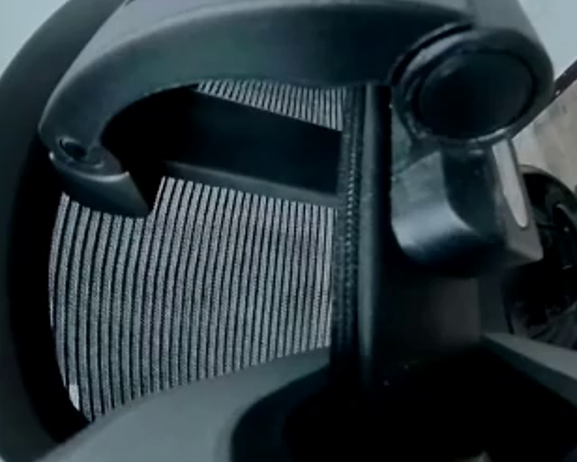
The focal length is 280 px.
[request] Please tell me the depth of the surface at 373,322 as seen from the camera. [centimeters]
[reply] 7.2
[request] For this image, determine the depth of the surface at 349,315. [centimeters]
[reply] 7.6
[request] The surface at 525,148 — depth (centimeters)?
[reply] 81.8
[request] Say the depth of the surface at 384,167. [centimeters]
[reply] 7.3
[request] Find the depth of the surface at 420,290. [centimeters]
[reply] 7.5
